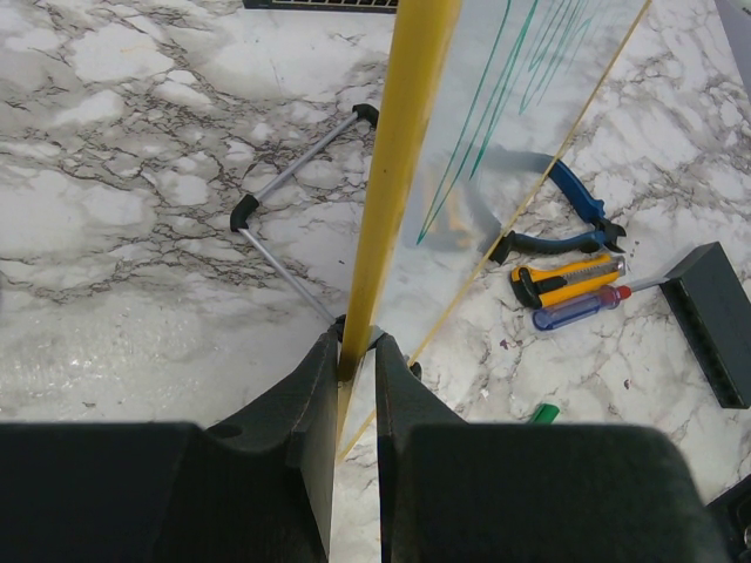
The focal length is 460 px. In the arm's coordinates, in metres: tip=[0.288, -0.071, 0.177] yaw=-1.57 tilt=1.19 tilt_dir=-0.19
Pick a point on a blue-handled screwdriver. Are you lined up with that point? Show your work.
Blue-handled screwdriver: pixel (573, 310)
Going straight down, the gripper lands at: (257, 380)
Error right in the image ~ 0.269 m
Error up in the image ~ 0.070 m
Image right, in the arm's axes = (cos(yaw), sin(yaw)) = (cos(-1.57), sin(-1.57)) = (0.001, -1.000)
Image up, in the arm's axes = (-sin(yaw), cos(yaw)) = (1.000, 0.001)
Move = error right * image right + error up * image up = 0.269 * (0.001, -1.000) + 0.070 * (1.000, 0.001) = (0.070, -0.269) m
Goal = tip + move = (0.288, -0.071) + (0.070, -0.269) = (0.358, -0.340) m
Length of the move = sqrt(0.070**2 + (-0.269)**2) = 0.278 m
Lined up (within 0.02 m)? 0.278 >= 0.02, so no
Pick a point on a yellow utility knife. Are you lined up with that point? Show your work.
Yellow utility knife: pixel (568, 277)
Going straight down, the gripper lands at: (257, 380)
Error right in the image ~ 0.262 m
Error up in the image ~ 0.098 m
Image right, in the arm's axes = (cos(yaw), sin(yaw)) = (cos(-1.57), sin(-1.57)) = (0.001, -1.000)
Image up, in the arm's axes = (-sin(yaw), cos(yaw)) = (1.000, 0.001)
Move = error right * image right + error up * image up = 0.262 * (0.001, -1.000) + 0.098 * (1.000, 0.001) = (0.098, -0.262) m
Goal = tip + move = (0.288, -0.071) + (0.098, -0.262) = (0.386, -0.333) m
Length of the move = sqrt(0.098**2 + (-0.262)**2) = 0.280 m
Lined up (within 0.02 m)? 0.280 >= 0.02, so no
